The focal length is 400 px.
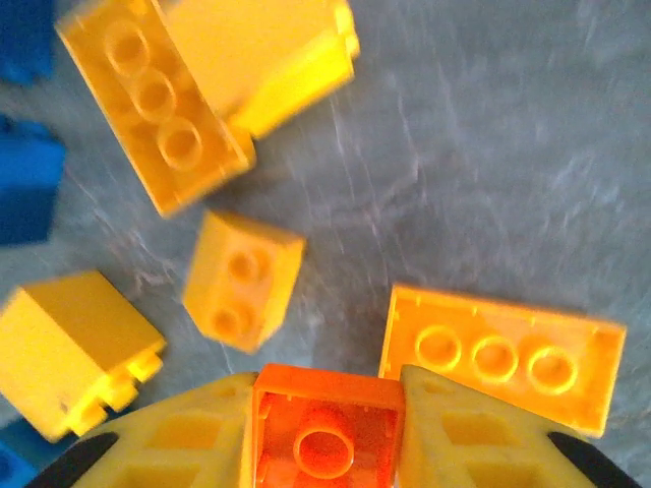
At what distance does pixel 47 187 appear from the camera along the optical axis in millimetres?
143

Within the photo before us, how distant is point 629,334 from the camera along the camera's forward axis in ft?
0.391

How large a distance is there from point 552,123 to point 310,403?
0.105 meters

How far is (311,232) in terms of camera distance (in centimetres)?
13.3

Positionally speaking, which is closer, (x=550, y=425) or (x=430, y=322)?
(x=550, y=425)

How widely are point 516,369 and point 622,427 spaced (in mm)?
42

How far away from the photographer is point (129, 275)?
0.480 ft

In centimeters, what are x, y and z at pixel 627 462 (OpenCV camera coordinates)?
(9.2, 6.9, 12.2)

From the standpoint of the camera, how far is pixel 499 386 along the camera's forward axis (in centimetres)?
11.6

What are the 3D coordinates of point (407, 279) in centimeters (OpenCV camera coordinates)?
(2.5, 1.2, 12.9)

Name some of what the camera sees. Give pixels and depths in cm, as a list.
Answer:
- small orange lego (328, 436): 8.5 cm

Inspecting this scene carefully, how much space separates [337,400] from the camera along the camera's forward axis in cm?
8.0

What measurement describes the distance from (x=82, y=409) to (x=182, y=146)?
0.085 meters

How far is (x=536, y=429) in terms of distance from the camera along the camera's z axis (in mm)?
65

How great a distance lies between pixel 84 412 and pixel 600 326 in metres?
0.153

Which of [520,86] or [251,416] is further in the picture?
[520,86]

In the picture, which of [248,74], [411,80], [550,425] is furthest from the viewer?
[411,80]

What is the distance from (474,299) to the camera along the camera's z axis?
4.96 inches
